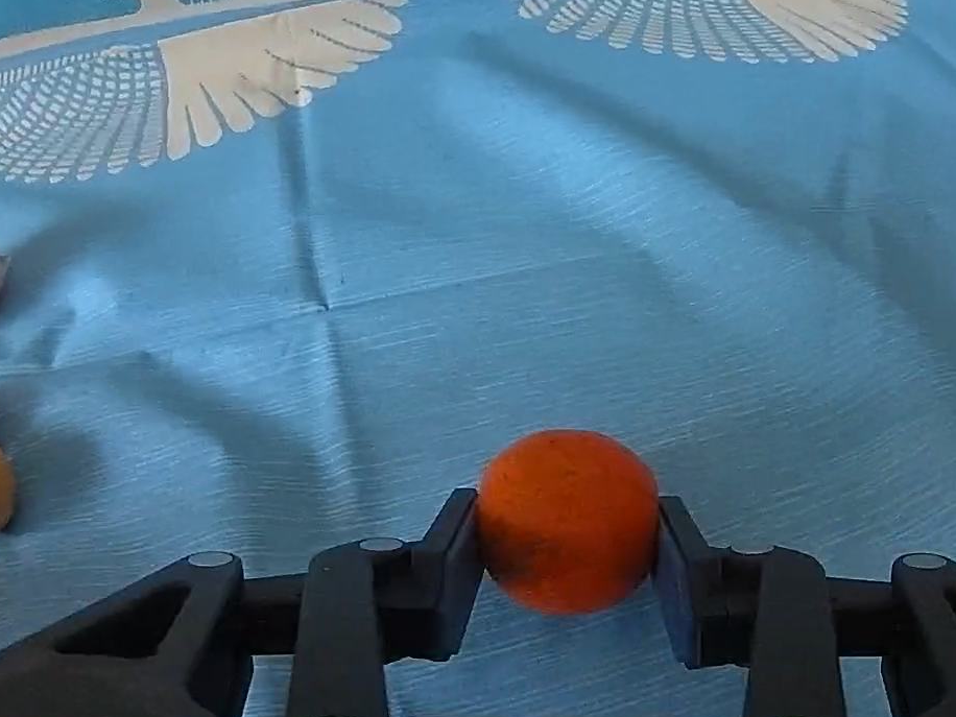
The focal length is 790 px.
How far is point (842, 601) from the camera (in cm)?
9.0
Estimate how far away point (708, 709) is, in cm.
14.3
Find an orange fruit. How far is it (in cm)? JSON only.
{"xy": [566, 503], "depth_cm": 12.2}
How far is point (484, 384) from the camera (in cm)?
20.3
